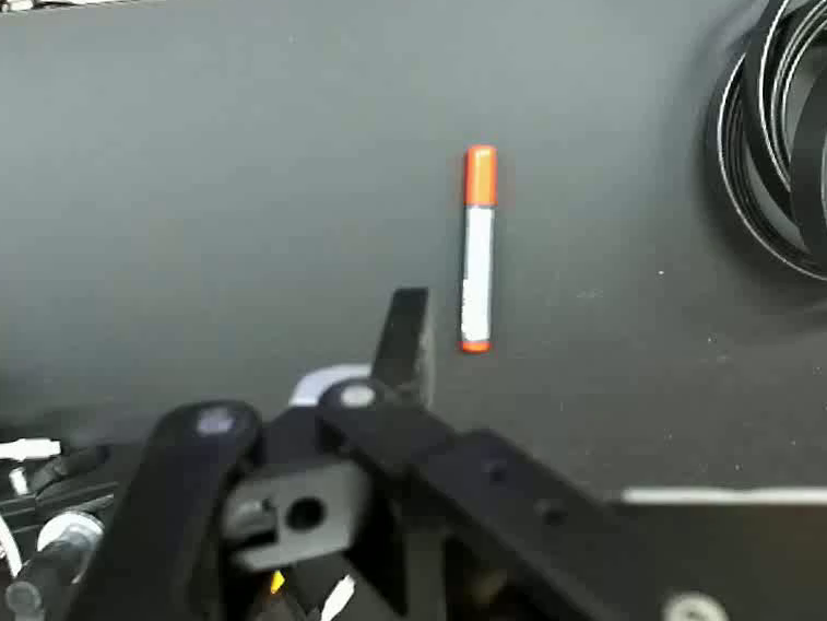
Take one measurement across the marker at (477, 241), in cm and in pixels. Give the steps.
Actual size ≈ 13.0 cm
Edges: (474, 352), (480, 146)
Size in the image = sqrt((480 - 474)^2 + (352 - 146)^2) = 206 px
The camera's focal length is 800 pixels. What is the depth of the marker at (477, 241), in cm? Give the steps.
Distance from the camera = focal length * actual size / size in the image = 800 * 13.0 / 206 = 50.5 cm
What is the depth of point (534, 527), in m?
0.083
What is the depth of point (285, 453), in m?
0.112
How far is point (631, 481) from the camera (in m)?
0.549
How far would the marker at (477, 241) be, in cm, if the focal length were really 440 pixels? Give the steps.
Distance from the camera = focal length * actual size / size in the image = 440 * 13.0 / 206 = 27.8 cm
